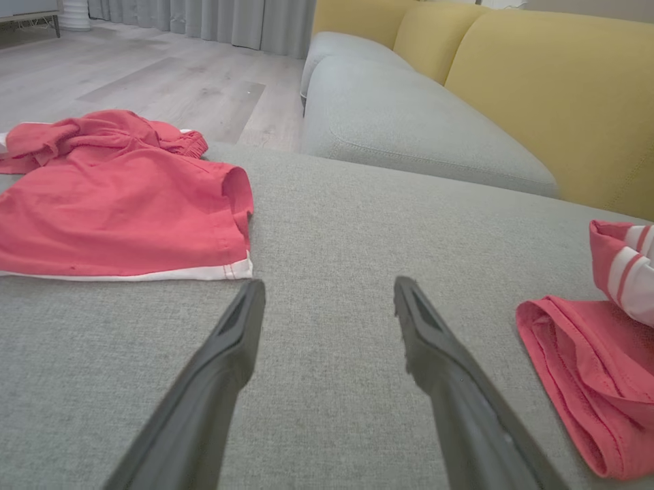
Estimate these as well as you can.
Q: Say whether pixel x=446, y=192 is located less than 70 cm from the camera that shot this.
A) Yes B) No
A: A
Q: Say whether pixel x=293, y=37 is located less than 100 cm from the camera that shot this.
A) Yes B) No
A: B
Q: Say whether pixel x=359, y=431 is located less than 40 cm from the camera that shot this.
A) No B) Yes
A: B
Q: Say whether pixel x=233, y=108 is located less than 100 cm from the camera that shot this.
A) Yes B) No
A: B
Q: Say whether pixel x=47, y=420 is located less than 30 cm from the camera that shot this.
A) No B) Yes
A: B
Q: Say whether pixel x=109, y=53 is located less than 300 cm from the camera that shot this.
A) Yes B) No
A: A
